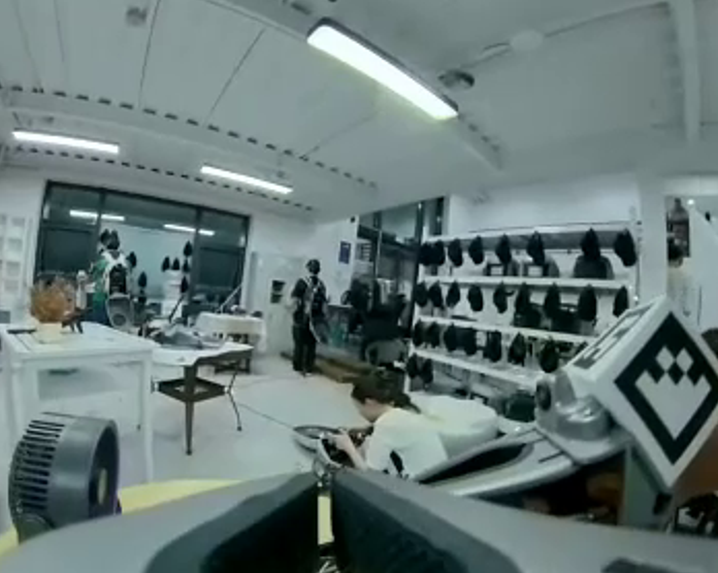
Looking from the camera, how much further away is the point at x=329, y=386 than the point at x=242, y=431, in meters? 1.64 meters
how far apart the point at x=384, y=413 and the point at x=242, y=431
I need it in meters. 1.26 meters
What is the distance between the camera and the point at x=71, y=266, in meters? 3.41 meters
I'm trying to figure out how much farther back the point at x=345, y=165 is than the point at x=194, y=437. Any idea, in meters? 2.23 meters
